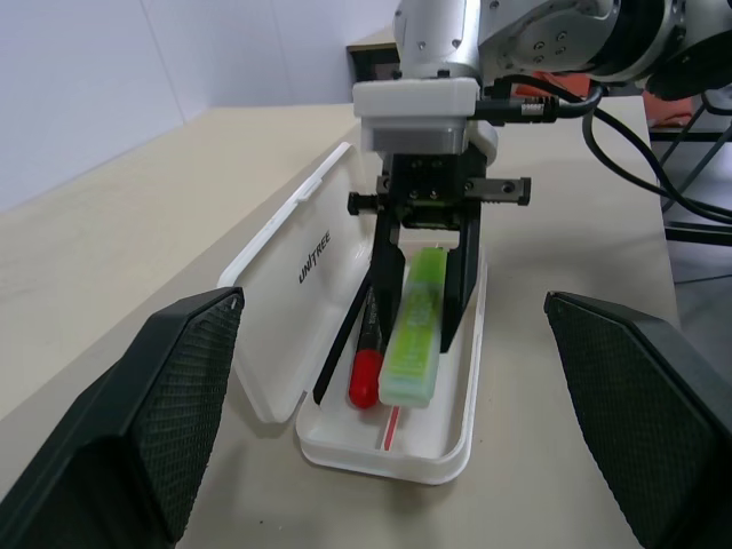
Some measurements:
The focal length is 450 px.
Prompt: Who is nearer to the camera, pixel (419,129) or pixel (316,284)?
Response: pixel (419,129)

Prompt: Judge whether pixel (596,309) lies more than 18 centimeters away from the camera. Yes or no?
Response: no

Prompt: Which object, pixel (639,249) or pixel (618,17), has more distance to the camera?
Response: pixel (639,249)

